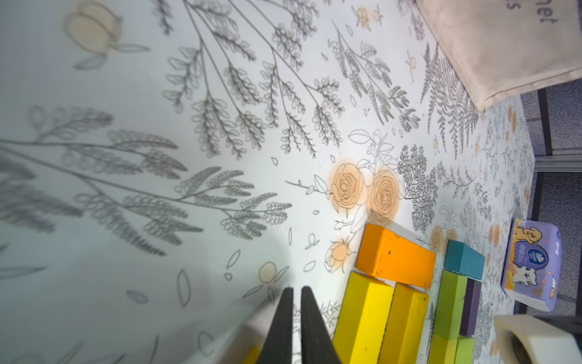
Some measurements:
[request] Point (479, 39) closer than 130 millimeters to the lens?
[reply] No.
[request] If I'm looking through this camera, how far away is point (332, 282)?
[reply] The depth is 122 millimeters.
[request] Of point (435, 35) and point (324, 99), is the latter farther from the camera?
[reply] No.
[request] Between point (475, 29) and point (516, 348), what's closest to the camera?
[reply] Point (516, 348) is closer.
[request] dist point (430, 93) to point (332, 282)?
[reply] They're about 172 millimeters apart.
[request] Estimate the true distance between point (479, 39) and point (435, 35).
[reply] Just about 44 millimeters.
